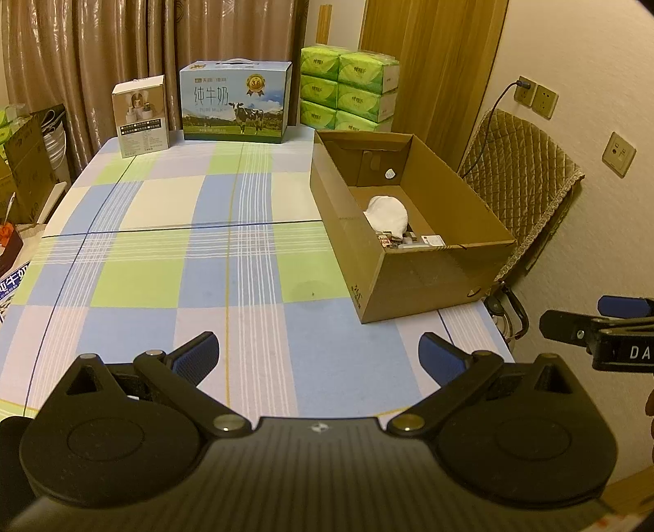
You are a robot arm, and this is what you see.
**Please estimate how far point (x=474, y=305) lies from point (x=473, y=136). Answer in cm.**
75.0cm

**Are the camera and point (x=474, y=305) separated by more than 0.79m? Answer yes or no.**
No

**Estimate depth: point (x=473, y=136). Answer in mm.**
919mm

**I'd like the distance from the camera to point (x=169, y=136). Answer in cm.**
73.3cm

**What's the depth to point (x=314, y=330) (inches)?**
15.3in

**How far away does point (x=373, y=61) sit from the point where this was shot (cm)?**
61.0cm

